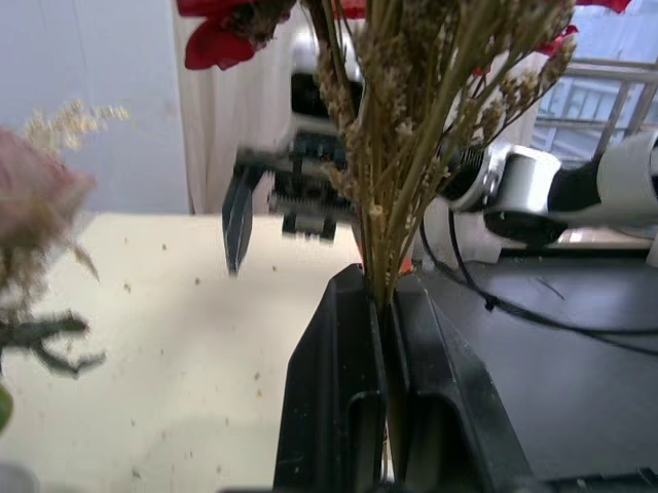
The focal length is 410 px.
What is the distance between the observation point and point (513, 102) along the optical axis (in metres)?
0.080

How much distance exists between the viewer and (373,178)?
2.97 inches

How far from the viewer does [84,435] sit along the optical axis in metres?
0.305

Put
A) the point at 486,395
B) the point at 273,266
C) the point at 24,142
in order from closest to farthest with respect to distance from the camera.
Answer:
1. the point at 486,395
2. the point at 24,142
3. the point at 273,266

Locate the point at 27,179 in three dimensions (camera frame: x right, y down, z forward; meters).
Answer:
(-0.094, -0.022, 0.126)

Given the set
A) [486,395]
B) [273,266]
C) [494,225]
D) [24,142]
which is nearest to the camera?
[486,395]

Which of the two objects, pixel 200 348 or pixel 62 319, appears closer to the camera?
pixel 62 319

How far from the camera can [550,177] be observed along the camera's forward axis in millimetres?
341

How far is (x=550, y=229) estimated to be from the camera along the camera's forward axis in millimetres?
347

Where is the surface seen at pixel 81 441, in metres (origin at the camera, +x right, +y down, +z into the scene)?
(-0.185, 0.145, 0.302)

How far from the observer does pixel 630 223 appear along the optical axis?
0.303m

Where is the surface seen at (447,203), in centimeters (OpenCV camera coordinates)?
(10.9, -4.1, 37.2)

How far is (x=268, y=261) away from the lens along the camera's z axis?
1.760 feet

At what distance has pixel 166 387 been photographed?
35.2 centimetres

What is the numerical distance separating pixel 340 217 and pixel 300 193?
3.0 centimetres

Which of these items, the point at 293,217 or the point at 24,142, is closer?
the point at 24,142

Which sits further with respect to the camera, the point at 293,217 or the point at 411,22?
the point at 293,217

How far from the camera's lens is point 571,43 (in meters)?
0.078

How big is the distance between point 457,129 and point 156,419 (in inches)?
13.18

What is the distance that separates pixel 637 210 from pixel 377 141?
30.5 cm

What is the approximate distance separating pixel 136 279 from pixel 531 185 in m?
0.438

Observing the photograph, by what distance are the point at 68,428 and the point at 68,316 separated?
0.201 metres
